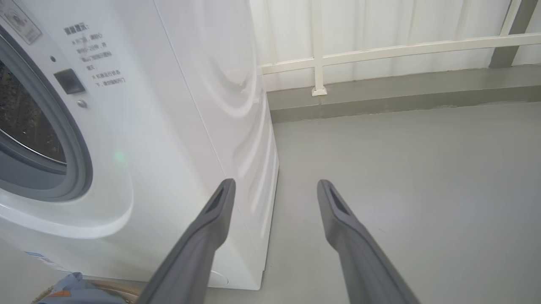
in the picture how much farther away the point at (x=486, y=248) is than the point at (x=188, y=120)
0.193m
Can you tell me which is farther away, the point at (x=247, y=28) or the point at (x=457, y=115)?
the point at (x=457, y=115)
How much distance separates the camera from the point at (x=255, y=264)?
0.407m
